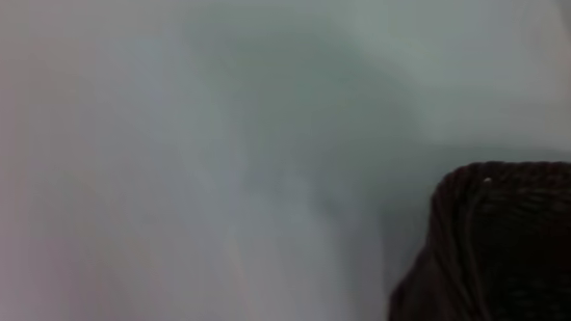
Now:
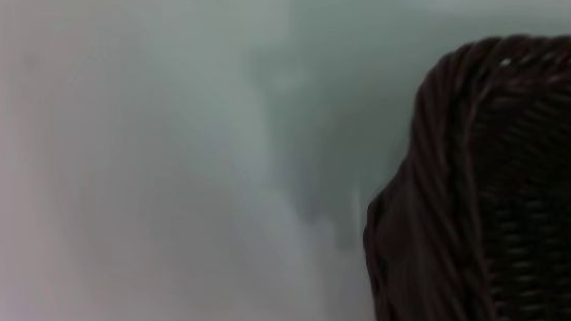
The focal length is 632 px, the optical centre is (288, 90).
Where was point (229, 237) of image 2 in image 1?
[271, 316]
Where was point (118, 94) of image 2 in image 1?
[188, 202]
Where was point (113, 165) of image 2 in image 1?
[186, 257]
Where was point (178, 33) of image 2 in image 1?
[231, 157]
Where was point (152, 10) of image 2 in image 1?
[212, 140]
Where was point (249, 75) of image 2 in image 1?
[283, 189]
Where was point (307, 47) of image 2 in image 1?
[326, 169]
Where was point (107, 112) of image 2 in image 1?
[181, 216]
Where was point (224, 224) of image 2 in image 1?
[267, 306]
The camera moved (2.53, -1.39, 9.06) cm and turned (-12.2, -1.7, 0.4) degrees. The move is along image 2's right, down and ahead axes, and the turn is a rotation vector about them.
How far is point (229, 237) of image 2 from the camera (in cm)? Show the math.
Same point in image 1: (271, 316)
Lens distortion: small
Corrected for the turn = (271, 316) rotated by (12.2, 1.7, -0.4) degrees = (291, 173)
Parallax in y = 173 − 237 = -64 px
Pixels from centre = 173 − 90 = 83 px
Depth = (focal length × move down − pixels from centre × move ahead) ÷ parallax = (632 × (-1.39) − 83 × 9.06) ÷ (-64) = (-878.48 − 751.98) ÷ (-64) = -1630.46 ÷ (-64) = 25.5 cm
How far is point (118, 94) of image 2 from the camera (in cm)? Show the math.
Same point in image 1: (188, 202)
Lens distortion: small
Corrected for the turn = (188, 202) rotated by (12.2, 1.7, -0.4) degrees = (209, 67)
Parallax in x = 209 − 118 = 91 px
Pixels from centre = 209 − 288 = -79 px
Depth = (focal length × move right − pixels from centre × move ahead) ÷ parallax = (632 × 2.53 − (-79) × 9.06) ÷ 91 = (1598.96 − (-715.74)) ÷ 91 = 2314.7 ÷ 91 = 25.4 cm
